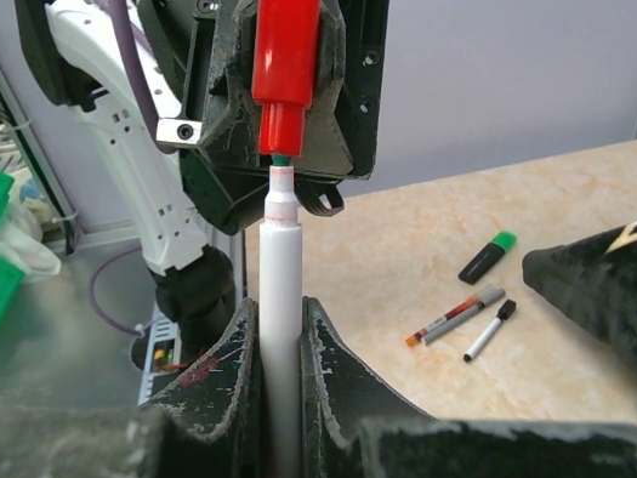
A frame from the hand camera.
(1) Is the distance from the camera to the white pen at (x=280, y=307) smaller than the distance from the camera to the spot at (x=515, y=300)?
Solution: Yes.
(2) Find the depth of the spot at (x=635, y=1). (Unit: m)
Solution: 0.802 m from the camera.
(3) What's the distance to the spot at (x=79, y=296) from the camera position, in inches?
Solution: 30.7 in from the camera.
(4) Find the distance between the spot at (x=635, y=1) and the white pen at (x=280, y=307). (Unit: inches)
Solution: Roughly 36.4 in.
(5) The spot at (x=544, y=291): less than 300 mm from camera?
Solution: No.
